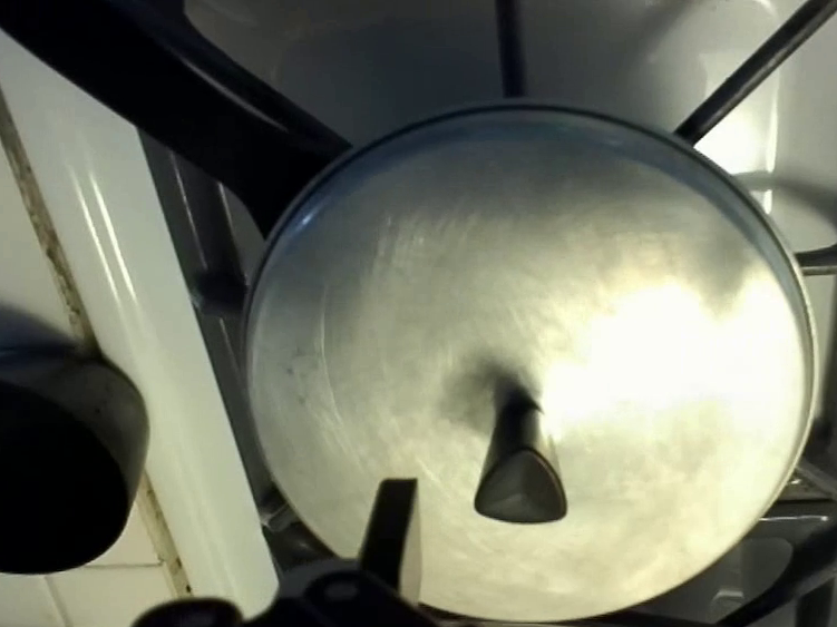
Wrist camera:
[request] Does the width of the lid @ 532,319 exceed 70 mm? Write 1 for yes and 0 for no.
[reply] 1
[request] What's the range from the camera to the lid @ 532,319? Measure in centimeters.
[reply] 20.7 cm
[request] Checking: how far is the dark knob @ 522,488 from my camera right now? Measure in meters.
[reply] 0.193 m
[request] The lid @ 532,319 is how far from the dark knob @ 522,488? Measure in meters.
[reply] 0.044 m
